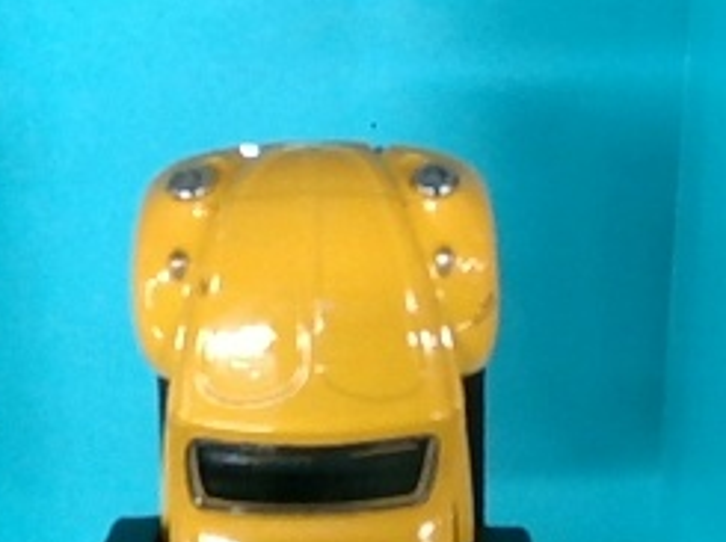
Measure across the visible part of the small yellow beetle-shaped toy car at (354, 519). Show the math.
True size ~ 3.9 cm
Opposite edges: (167, 519), (478, 519)
Size in the image = 478 - 167 = 311 px
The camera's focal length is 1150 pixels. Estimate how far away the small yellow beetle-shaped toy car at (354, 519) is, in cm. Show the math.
Depth = focal length * true size / size in the image = 1150 * 3.9 / 311 = 14.4 cm
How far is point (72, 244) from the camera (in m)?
0.321
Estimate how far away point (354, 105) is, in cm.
31.1
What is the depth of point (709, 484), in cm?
29.1
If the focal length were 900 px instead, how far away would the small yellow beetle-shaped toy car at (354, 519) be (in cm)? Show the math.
Depth = focal length * true size / size in the image = 900 * 3.9 / 311 = 11.3 cm
